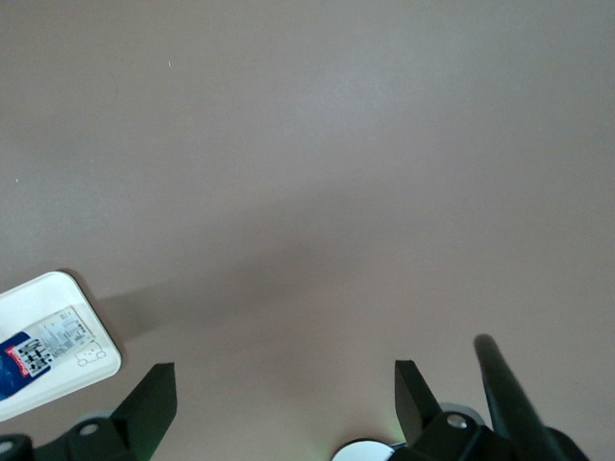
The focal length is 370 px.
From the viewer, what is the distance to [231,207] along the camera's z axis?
2.044ft

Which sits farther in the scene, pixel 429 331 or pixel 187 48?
pixel 429 331

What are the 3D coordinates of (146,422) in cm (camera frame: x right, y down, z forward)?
(-5.4, 6.3, 12.2)

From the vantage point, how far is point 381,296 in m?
0.655

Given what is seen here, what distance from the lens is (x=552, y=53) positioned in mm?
559

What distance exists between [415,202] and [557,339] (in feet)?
1.220

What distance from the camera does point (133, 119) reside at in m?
0.592

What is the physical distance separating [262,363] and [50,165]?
0.500 metres

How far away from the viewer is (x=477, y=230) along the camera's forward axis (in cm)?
62.5

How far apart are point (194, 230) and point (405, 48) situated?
1.462 ft

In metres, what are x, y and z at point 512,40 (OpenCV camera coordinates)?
(0.306, -0.289, 0.556)

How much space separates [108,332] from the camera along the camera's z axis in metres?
0.677

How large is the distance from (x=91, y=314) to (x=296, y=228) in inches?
15.85

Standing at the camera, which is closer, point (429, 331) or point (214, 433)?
point (429, 331)

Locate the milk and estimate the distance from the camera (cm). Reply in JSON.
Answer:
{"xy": [39, 351], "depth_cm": 55.9}

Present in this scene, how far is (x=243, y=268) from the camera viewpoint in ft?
2.124

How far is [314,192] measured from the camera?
61.5cm

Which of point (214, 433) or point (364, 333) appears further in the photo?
point (214, 433)
